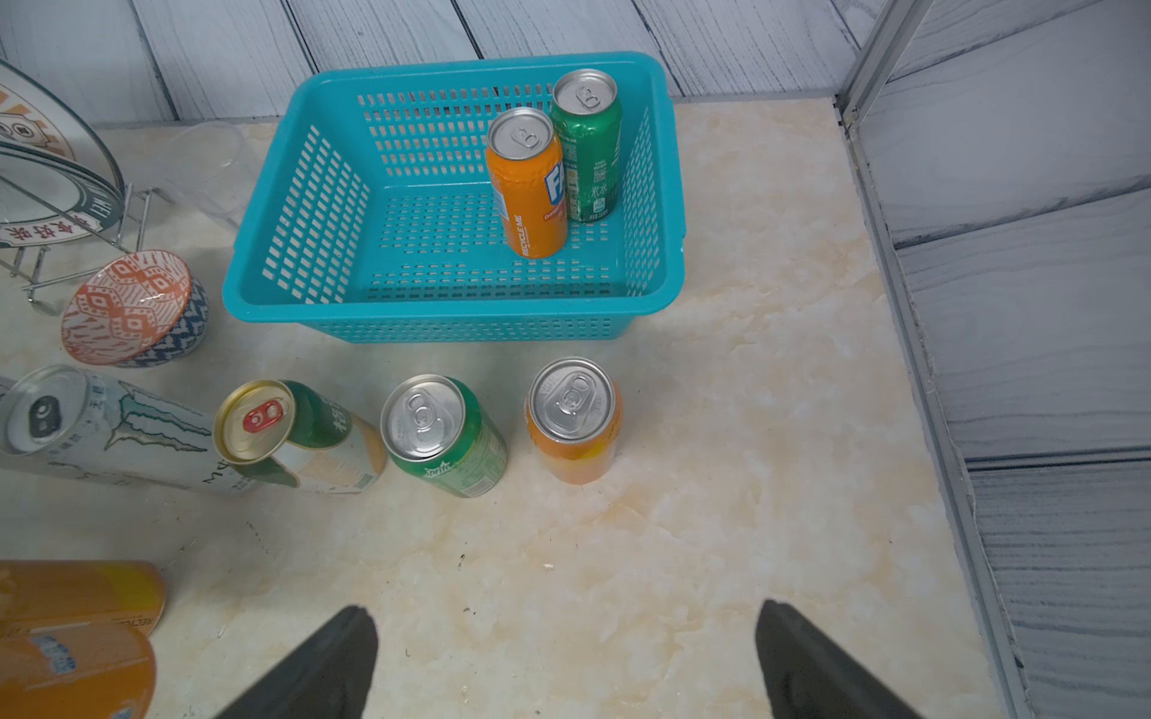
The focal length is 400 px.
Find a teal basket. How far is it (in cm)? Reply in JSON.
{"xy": [373, 253], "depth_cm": 43.6}
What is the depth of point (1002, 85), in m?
0.337
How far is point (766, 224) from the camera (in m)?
0.422
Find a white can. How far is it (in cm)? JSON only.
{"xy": [90, 428], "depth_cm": 23.3}
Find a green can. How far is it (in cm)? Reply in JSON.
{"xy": [585, 103], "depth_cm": 33.3}
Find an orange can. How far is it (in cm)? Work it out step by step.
Pixel: (525, 156)
Endpoints: (492, 187), (563, 177)
Apparent span = √((563 − 492)² + (187 − 177)²) = 72 px
Physical span ≈ 6.1 cm
Distance from the camera = focal length × physical span / apparent span = 400 × 6.1 / 72 = 33.9 cm
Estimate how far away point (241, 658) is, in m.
0.312
